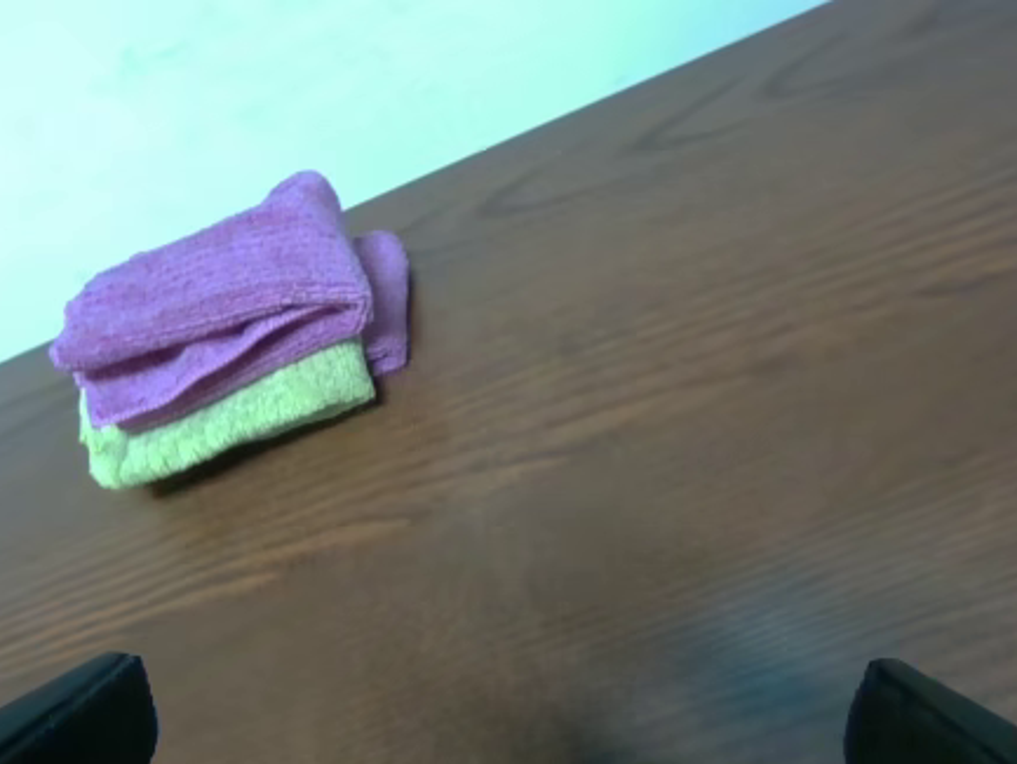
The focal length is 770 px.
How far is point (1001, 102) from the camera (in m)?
0.405
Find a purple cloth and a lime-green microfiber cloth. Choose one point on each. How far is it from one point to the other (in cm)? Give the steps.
Purple cloth: pixel (229, 304), depth ≈ 35.5 cm
Lime-green microfiber cloth: pixel (322, 386), depth ≈ 37.7 cm
Offset across the image ≈ 5.4 cm
Depth offset = 37.7 − 35.5 = 2.2 cm
Distance = √(offset across the image² + depth offset²) = √(5.4² + 2.2²) = 5.8 cm
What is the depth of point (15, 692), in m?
0.338
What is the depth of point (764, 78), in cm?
51.9
